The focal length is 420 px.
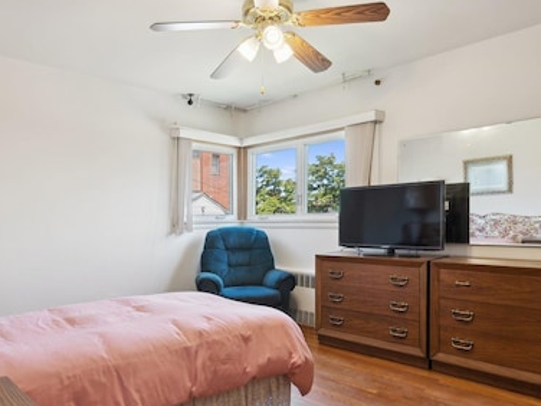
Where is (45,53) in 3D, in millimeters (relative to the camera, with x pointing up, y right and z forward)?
(1170, -1790, 3249)

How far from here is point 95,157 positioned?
12.3 feet

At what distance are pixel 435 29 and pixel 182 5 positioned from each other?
1.80 m

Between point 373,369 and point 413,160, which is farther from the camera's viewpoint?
point 413,160

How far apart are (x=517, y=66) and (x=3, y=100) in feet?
12.8

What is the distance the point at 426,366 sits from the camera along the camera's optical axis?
3146 mm

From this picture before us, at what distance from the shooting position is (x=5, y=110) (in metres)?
3.21

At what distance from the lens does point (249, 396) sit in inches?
80.3

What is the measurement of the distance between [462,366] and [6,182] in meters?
3.70

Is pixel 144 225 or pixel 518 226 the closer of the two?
pixel 518 226

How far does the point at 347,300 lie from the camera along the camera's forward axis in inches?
140

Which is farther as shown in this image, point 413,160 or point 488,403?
point 413,160

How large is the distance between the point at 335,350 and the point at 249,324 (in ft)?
6.01

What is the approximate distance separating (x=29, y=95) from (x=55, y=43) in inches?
22.0

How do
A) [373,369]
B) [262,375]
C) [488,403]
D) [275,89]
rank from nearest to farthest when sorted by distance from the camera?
[262,375]
[488,403]
[373,369]
[275,89]

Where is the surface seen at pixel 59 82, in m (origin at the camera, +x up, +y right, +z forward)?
(1.03, -1.84, 3.55)

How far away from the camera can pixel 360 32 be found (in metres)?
3.19

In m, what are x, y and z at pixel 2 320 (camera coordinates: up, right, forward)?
(-0.57, -1.30, 1.85)

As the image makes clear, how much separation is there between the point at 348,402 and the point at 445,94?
2.56 m

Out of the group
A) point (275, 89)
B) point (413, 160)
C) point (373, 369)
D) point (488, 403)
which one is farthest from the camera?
point (275, 89)

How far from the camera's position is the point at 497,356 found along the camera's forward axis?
2842 millimetres

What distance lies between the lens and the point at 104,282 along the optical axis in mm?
3729

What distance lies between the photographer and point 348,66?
3.89m
